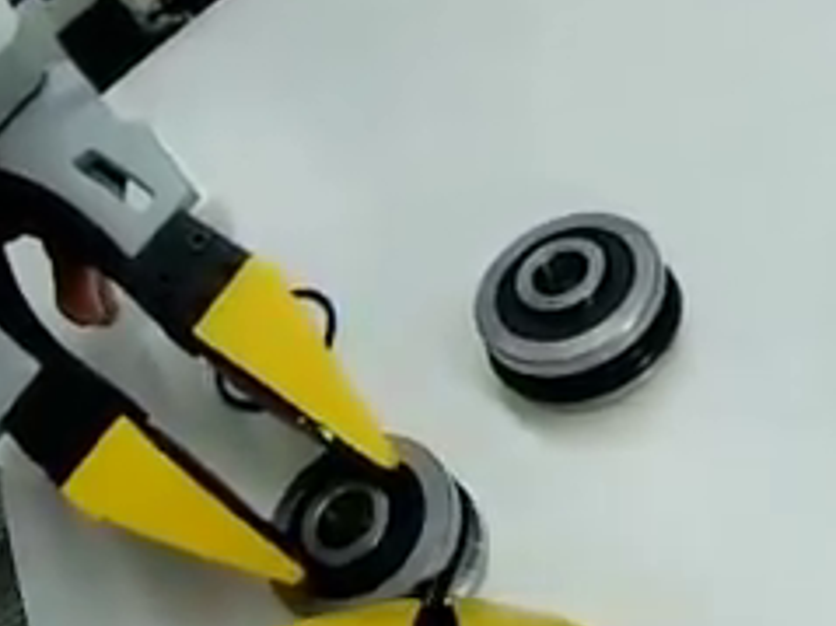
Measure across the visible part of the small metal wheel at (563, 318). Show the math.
Actual size ~ 4.0 cm
Opposite edges: (490, 355), (665, 267)
Size in the image = sqrt((665 - 490)**2 + (355 - 267)**2) = 196 px
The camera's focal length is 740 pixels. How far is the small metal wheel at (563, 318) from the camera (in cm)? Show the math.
Depth = focal length * actual size / size in the image = 740 * 4.0 / 196 = 15.1 cm
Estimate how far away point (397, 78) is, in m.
0.307
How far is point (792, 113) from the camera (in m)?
0.180
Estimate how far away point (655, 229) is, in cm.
17.5
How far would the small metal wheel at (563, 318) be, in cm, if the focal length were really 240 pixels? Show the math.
Depth = focal length * actual size / size in the image = 240 * 4.0 / 196 = 4.9 cm
